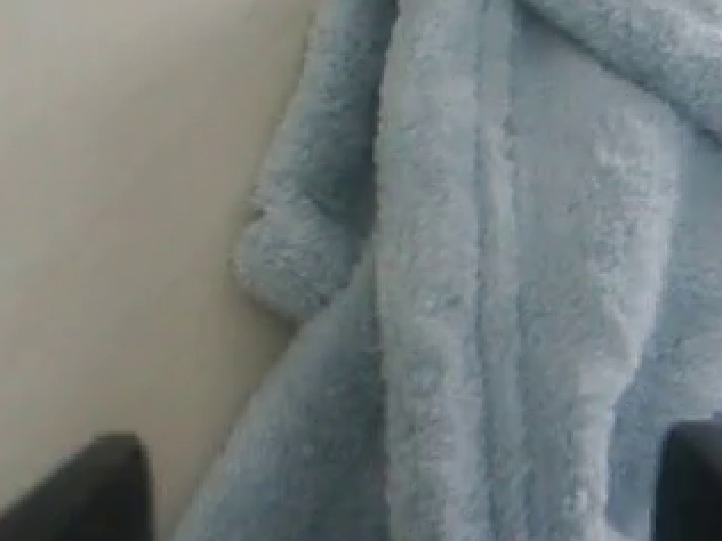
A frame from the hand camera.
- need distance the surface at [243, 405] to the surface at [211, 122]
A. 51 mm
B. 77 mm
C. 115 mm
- A.
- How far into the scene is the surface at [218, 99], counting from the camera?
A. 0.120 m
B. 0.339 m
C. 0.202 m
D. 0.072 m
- C.
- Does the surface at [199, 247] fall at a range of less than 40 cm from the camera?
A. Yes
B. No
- A.
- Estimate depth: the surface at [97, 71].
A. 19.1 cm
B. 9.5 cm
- A.
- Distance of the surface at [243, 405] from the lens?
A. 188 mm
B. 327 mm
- A.
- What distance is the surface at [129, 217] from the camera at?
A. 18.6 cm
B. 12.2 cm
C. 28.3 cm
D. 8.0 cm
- A.
